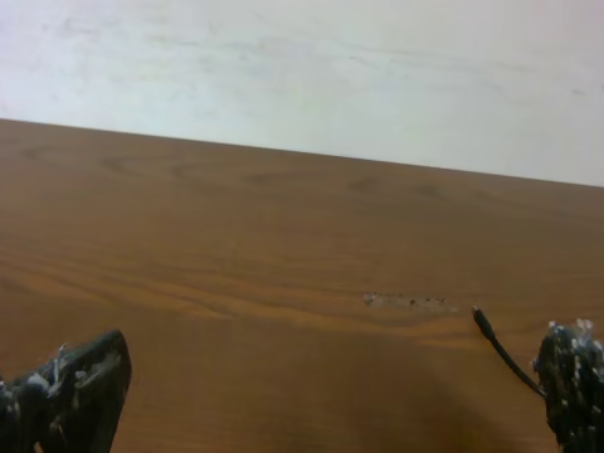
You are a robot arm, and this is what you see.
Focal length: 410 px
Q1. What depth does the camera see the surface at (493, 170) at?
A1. 0.584 m

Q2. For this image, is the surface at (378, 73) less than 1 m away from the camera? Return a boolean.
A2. true

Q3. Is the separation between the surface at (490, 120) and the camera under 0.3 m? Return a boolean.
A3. false

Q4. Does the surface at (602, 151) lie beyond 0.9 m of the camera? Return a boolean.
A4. false

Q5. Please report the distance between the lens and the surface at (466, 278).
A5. 0.383 m

